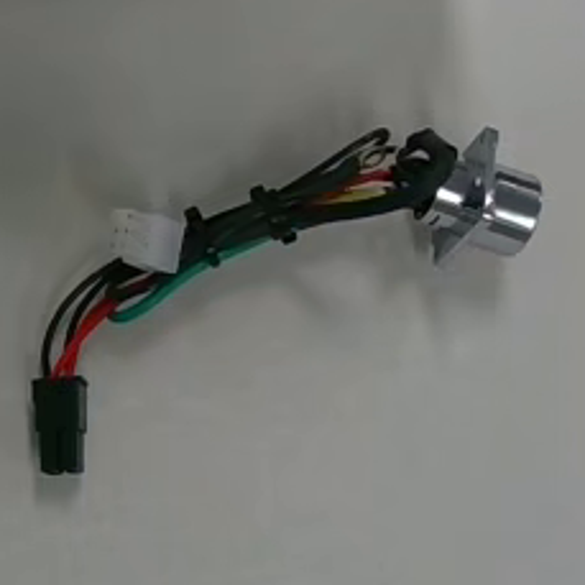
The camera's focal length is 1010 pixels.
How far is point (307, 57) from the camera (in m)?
0.333
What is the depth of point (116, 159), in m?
0.317
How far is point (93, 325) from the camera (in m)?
0.289
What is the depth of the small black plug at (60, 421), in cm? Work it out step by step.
True size ~ 2.5 cm
Edge pixels: (60, 379), (60, 473)
Apparent size = 473 - 379 = 94 px
Distance from the camera = focal length * true size / apparent size = 1010 * 2.5 / 94 = 26.9 cm
